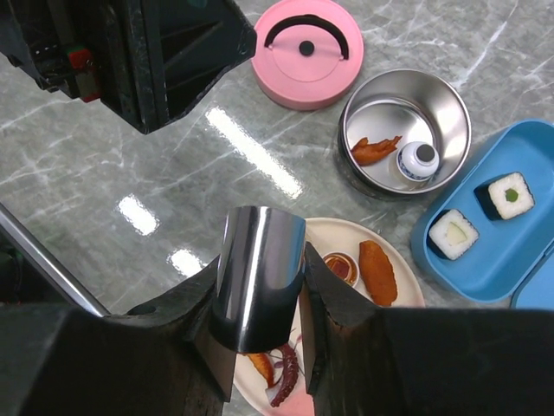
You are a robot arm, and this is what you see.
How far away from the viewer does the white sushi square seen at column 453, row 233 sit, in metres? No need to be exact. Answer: 0.33
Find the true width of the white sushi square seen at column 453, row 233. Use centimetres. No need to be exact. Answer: 4
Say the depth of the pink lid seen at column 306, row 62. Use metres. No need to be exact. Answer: 0.36
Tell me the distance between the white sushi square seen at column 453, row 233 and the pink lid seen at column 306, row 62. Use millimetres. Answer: 231
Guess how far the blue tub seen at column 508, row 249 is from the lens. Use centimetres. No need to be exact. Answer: 35
